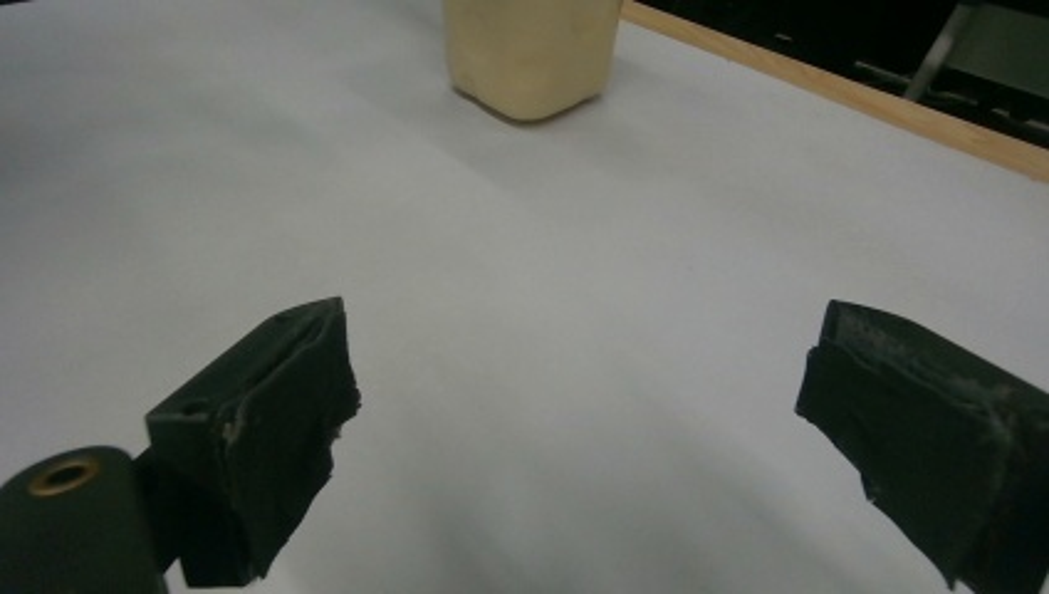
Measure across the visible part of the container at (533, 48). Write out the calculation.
Real span ≈ 9.8 cm
Edge pixels: (446, 61), (609, 61)
Span in the image = 609 - 446 = 163 px
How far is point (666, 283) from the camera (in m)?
0.234
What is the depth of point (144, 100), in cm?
31.9
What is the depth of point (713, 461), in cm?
17.8
